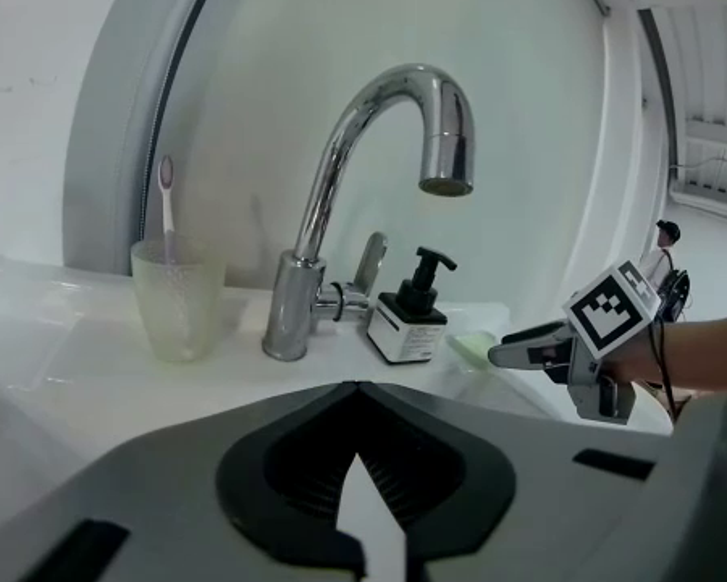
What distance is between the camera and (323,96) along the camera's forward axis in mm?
327

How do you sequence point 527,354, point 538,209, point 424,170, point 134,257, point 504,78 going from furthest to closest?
1. point 538,209
2. point 504,78
3. point 527,354
4. point 134,257
5. point 424,170

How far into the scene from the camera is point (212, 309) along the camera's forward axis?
0.647 feet

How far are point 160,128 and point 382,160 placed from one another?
1.258ft

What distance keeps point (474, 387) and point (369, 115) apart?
35.2 centimetres

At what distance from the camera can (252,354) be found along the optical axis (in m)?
0.23

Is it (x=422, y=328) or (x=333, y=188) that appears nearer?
(x=333, y=188)

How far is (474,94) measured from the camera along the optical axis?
1.421 feet

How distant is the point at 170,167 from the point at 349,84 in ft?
1.10

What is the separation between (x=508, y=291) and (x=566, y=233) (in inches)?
16.73

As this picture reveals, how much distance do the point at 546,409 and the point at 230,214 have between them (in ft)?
1.89

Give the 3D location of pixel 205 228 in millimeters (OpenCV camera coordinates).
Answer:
(-254, -95, 340)

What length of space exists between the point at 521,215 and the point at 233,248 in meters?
0.77

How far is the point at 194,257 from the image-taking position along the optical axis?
0.655ft

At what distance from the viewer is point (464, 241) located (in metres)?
0.59

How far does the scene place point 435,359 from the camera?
0.33 meters

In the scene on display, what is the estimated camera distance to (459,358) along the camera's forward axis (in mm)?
361

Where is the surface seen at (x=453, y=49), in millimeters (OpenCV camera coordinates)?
(208, -524, 367)

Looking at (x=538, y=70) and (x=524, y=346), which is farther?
(x=538, y=70)

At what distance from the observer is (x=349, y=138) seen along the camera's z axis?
0.16 m

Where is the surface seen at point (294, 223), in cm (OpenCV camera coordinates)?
(-11.9, -11.5, 40.0)

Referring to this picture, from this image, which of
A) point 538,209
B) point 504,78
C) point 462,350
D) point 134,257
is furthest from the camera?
point 538,209

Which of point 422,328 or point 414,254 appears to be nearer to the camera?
point 422,328
